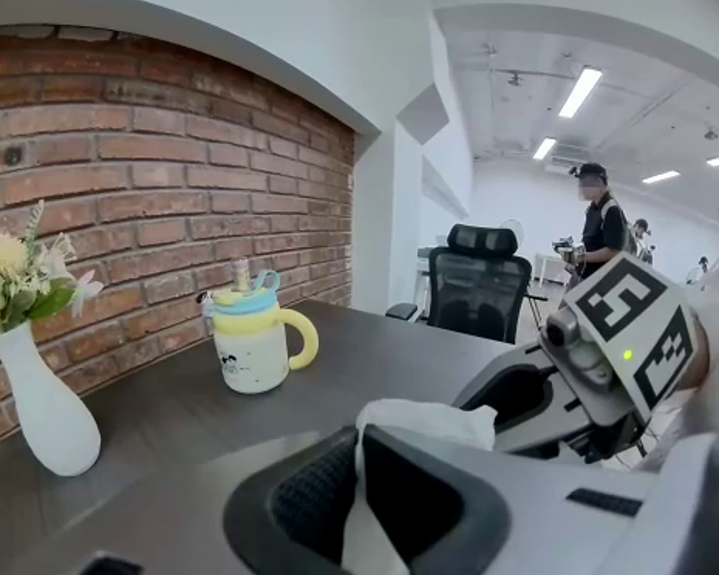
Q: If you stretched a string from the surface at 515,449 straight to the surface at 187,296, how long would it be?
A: 62.3 cm
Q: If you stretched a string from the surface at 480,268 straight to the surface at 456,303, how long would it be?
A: 22.5 cm
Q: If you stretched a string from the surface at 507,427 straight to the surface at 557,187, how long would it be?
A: 630.9 cm
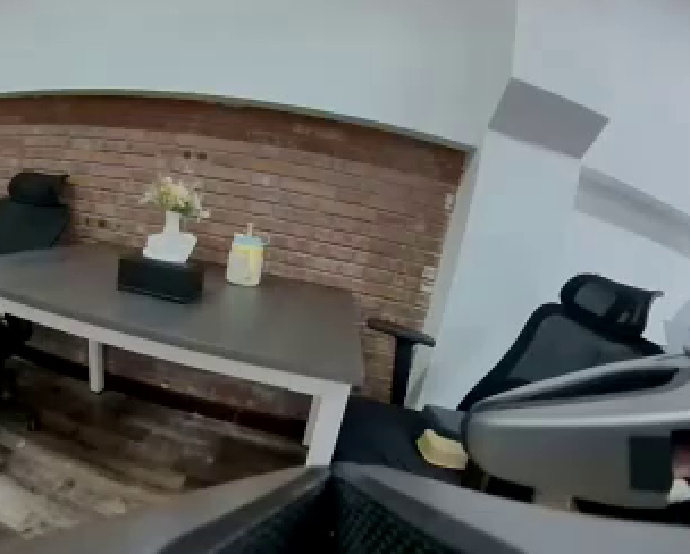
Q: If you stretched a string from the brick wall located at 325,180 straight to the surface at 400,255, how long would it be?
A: 44.4 cm
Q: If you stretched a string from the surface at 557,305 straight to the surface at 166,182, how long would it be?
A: 149.1 cm
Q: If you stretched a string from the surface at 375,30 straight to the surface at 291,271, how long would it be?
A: 102.4 cm
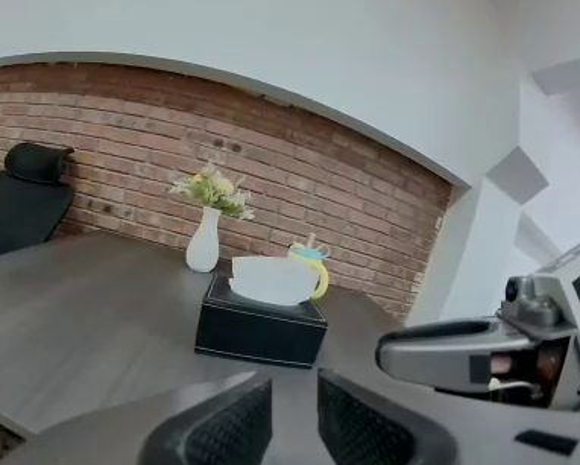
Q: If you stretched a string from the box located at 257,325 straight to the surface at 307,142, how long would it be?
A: 80.8 cm
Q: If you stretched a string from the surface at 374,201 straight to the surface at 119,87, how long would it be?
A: 121.6 cm
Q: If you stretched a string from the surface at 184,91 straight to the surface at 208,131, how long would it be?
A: 20.1 cm
